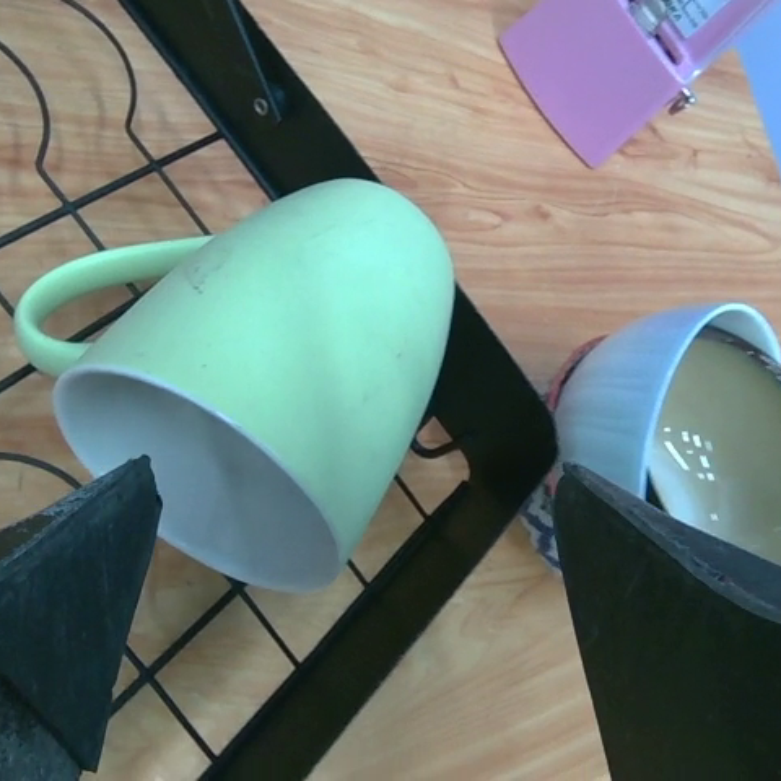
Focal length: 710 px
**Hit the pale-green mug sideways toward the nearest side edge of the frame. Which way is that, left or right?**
left

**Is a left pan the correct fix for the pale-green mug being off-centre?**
yes

